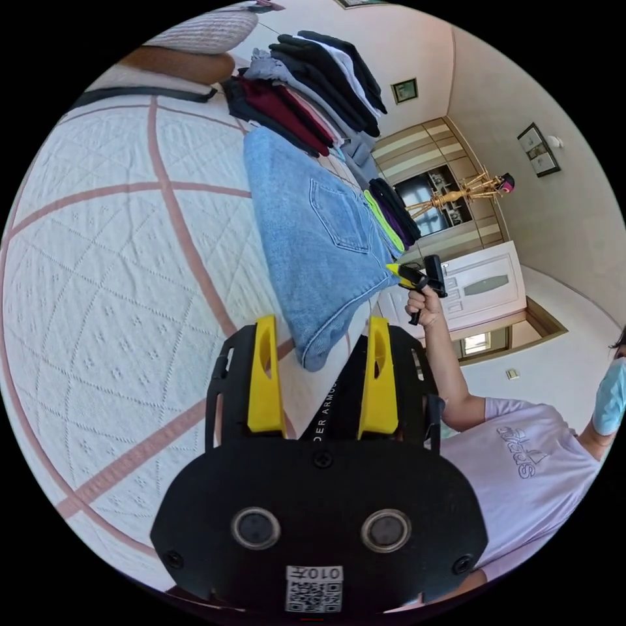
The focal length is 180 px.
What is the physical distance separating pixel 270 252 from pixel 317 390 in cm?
22.3

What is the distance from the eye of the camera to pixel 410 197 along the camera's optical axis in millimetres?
3415

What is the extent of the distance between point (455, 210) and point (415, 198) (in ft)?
3.583

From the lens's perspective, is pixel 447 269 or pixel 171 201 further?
pixel 447 269

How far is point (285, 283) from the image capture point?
0.243m

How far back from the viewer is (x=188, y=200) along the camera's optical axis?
161 mm

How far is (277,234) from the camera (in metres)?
0.244

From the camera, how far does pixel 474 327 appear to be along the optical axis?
7.647 ft

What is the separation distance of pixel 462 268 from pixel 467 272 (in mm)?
97

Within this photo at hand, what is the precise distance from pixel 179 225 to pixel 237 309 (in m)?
0.116

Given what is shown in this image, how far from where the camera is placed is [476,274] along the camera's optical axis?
2117 mm

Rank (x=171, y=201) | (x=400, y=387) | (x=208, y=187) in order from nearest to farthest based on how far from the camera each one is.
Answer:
1. (x=400, y=387)
2. (x=171, y=201)
3. (x=208, y=187)

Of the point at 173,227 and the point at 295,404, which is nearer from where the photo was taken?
the point at 173,227

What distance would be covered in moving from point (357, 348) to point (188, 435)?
0.531 metres

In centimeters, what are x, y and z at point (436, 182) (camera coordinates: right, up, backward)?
(298.3, 333.1, -312.1)

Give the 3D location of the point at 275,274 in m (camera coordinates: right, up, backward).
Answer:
(-0.054, 0.060, -0.241)

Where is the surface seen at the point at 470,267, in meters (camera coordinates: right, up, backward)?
(2.403, 0.790, -2.148)

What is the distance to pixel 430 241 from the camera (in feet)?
12.209

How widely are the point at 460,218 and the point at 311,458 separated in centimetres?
536.6

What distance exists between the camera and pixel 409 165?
297.8 cm

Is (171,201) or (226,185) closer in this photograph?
(171,201)

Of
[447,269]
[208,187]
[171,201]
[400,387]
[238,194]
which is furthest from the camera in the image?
[447,269]

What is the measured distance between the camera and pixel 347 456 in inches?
1.85
